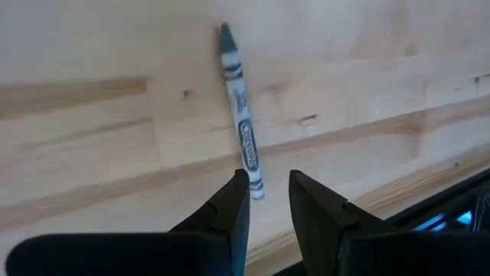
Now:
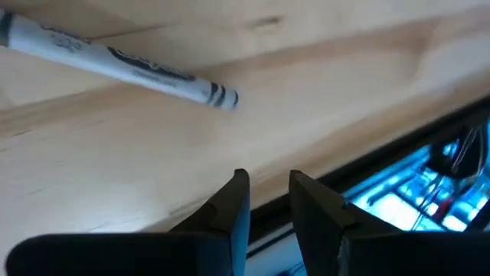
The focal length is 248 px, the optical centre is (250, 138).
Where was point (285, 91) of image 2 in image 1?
[320, 163]
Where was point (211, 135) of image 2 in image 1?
[267, 195]
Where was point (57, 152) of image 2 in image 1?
[171, 201]
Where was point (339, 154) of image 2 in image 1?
hidden
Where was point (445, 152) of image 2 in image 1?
[461, 222]
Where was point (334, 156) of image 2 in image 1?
hidden
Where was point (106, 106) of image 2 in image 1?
[207, 170]
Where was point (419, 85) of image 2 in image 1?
[423, 160]
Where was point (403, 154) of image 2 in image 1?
[420, 220]
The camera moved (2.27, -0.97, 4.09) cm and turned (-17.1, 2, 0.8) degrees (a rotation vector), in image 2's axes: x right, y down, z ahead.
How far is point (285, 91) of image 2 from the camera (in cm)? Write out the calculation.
Same point in image 1: (320, 163)
Lens distortion: small
Corrected for the turn = (320, 163) rotated by (17.1, -2, -0.8) degrees = (311, 87)
Parallax in x = 311 - 285 = 26 px
Pixels from centre = 311 - 250 = 61 px
Depth = (focal length * move right - pixels from centre * move ahead) / parallax = (248 * 2.27 - 61 * 4.09) / 26 = (562.96 - 249.49) / 26 = 313.47 / 26 = 12.1 cm
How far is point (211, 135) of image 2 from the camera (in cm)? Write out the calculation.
Same point in image 1: (267, 195)
Lens distortion: small
Corrected for the turn = (267, 195) rotated by (17.1, -2, -0.8) degrees = (258, 120)
Parallax in x = 258 - 211 = 47 px
Pixels from centre = 258 - 250 = 8 px
Depth = (focal length * move right - pixels from centre * move ahead) / parallax = (248 * 2.27 - 8 * 4.09) / 47 = (562.96 - 32.72) / 47 = 530.24 / 47 = 11.3 cm
